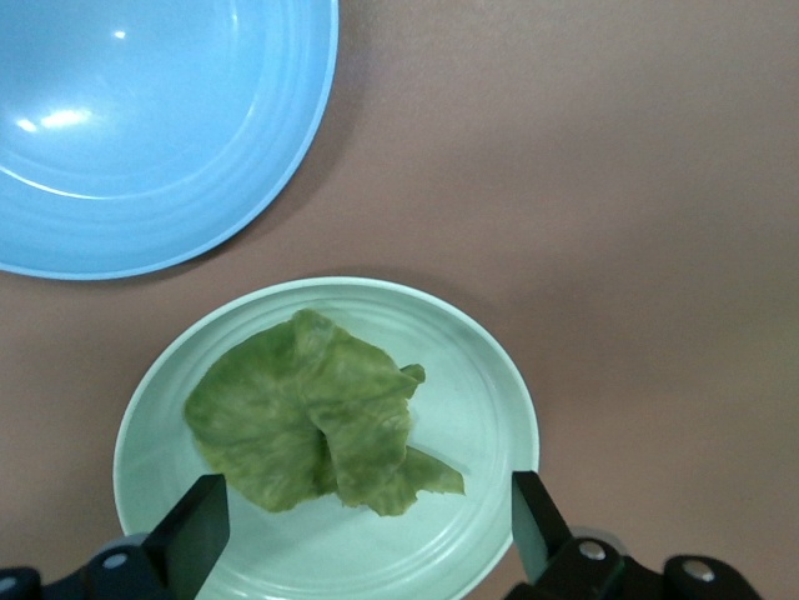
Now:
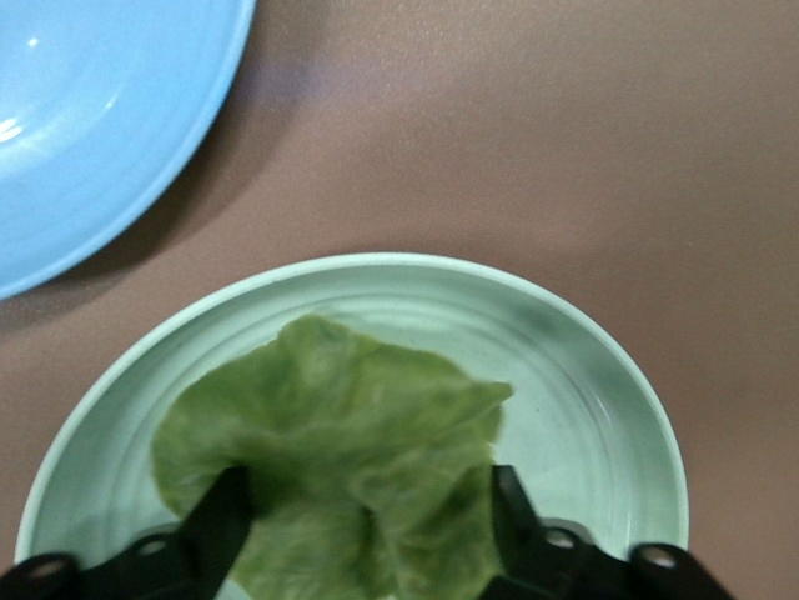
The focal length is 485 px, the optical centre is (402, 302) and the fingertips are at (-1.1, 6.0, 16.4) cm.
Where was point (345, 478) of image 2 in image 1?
[310, 411]
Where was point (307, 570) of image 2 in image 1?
[280, 472]
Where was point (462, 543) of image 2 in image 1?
[381, 461]
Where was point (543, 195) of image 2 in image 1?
[480, 251]
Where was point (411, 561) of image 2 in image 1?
[345, 467]
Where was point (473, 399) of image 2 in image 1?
[399, 382]
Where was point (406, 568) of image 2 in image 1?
[342, 470]
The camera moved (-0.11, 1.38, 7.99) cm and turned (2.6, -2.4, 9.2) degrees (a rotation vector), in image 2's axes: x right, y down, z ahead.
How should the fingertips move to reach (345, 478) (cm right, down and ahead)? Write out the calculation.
Match in image 1: (310, 411)
Lens distortion: small
Corrected for the turn = (310, 411) rotated by (-2.6, 2.4, -9.2) degrees = (350, 445)
Parallax in y = 445 − 478 = -33 px
Pixels from centre = 445 − 302 = 143 px
Depth = (focal length × move down − pixels from centre × move ahead) ÷ parallax = (485 × 1.38 − 143 × 7.99) ÷ (-33) = (669.3 − 1142.57) ÷ (-33) = -473.27 ÷ (-33) = 14.3 cm
Right of the camera = (x − centre x) × depth ÷ focal length = (345 − 402) × 14.3 ÷ 485 = -1.7 cm
Down from the camera = (y − centre y) × depth ÷ focal length = (478 − 302) × 14.3 ÷ 485 = 5.2 cm
From the fingertips = (right, down, depth) − fingertips = (-1.7, 5.2, 14.3) − (-1.1, 6.0, 16.4) = (-0.6, -0.8, -2.1) cm
Would closing now pinch that exact spot? yes
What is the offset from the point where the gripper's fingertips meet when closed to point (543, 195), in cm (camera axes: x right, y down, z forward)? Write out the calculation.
Match in image 1: (480, 251)
Lens distortion: small
Corrected for the turn = (480, 251) rotated by (-2.6, 2.4, -9.2) degrees = (493, 259)
Parallax in y = 259 − 195 = 64 px
Pixels from centre = 259 − 302 = -43 px
Depth = (focal length × move down − pixels from centre × move ahead) ÷ parallax = (485 × 1.38 − (-43) × 7.99) ÷ 64 = (669.3 − (-343.57)) ÷ 64 = 1012.87 ÷ 64 = 15.8 cm
Right of the camera = (x − centre x) × depth ÷ focal length = (543 − 402) × 15.8 ÷ 485 = 4.6 cm
Down from the camera = (y − centre y) × depth ÷ focal length = (195 − 302) × 15.8 ÷ 485 = -3.5 cm
From the fingertips = (right, down, depth) − fingertips = (4.6, -3.5, 15.8) − (-1.1, 6.0, 16.4) = (5.7, -9.5, -0.6) cm
Would closing now pinch that exact spot? no
